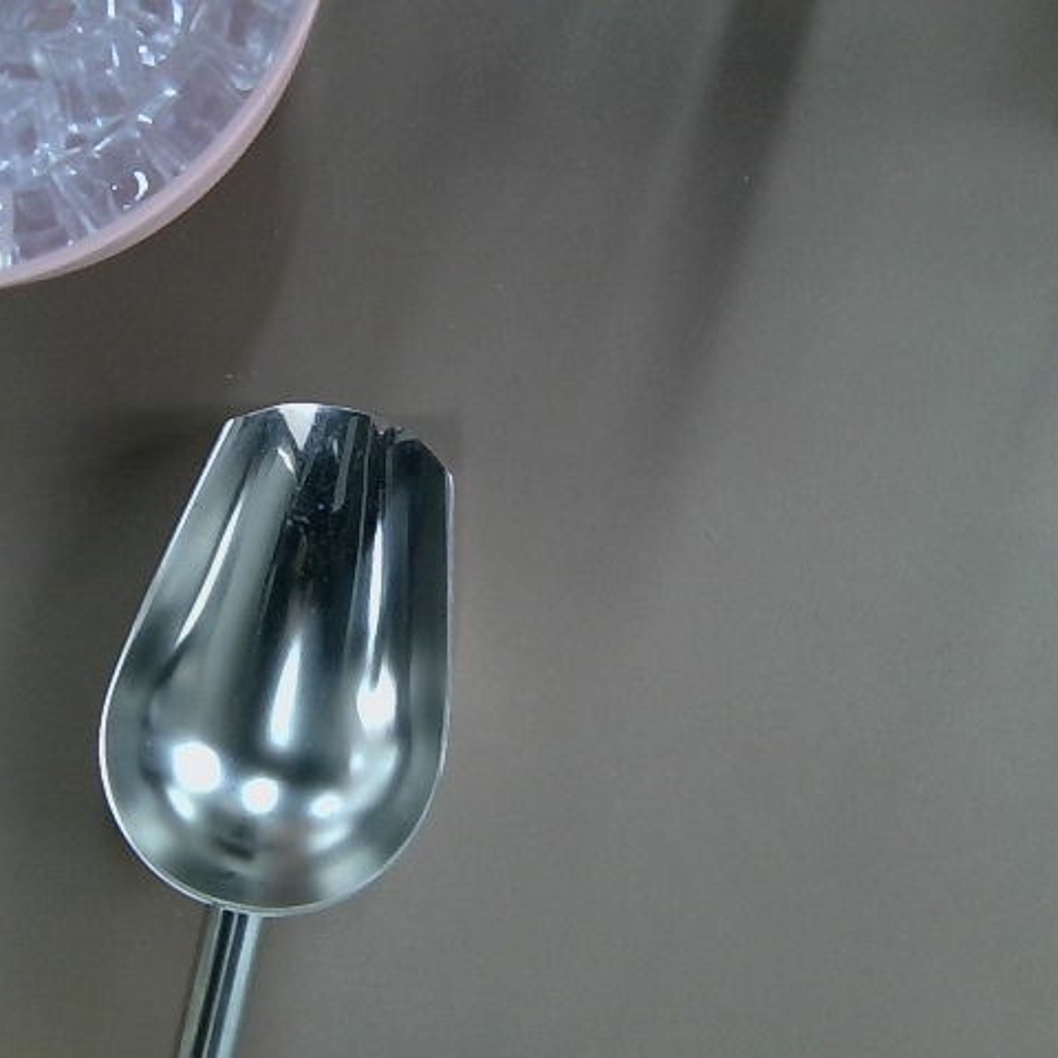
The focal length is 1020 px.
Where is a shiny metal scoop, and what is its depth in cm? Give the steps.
Pixel: (272, 750)
Edge pixels: (114, 673), (431, 795)
Size in pixels = sqrt((431 - 114)**2 + (795 - 673)**2) = 340 px
Physical size ~ 9.6 cm
Distance from the camera = focal length * physical size / size in pixels = 1020 * 9.6 / 340 = 28.8 cm
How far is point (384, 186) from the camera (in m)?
0.31
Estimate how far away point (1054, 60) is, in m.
0.31
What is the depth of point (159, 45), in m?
0.26
